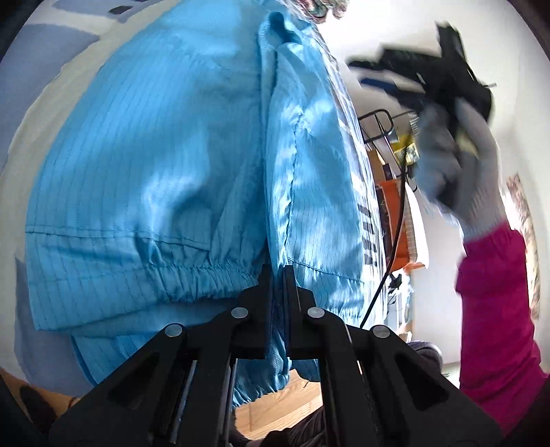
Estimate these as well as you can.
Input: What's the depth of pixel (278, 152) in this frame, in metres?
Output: About 0.169 metres
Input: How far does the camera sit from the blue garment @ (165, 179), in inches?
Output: About 4.3 inches
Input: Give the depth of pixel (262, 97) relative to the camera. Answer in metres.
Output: About 0.193 metres
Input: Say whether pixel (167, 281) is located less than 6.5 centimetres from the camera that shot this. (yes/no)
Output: No
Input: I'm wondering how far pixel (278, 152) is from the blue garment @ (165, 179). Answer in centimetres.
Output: About 9.5 centimetres
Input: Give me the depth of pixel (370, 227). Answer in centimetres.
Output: About 35.0 centimetres
